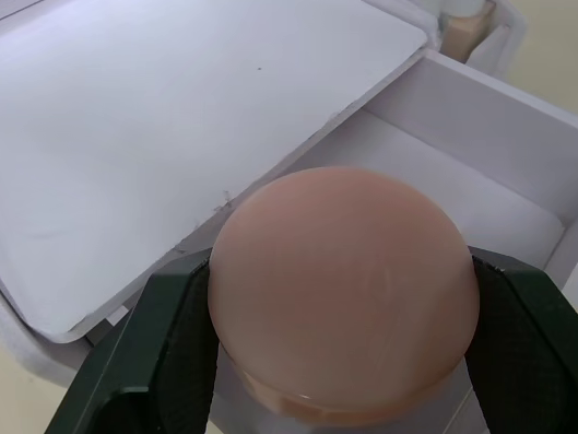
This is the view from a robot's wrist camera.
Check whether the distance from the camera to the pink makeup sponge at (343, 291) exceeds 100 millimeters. No
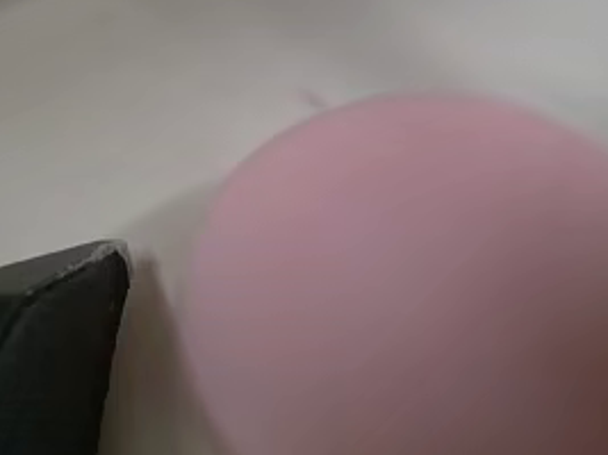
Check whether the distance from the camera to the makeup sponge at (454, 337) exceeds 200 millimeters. No
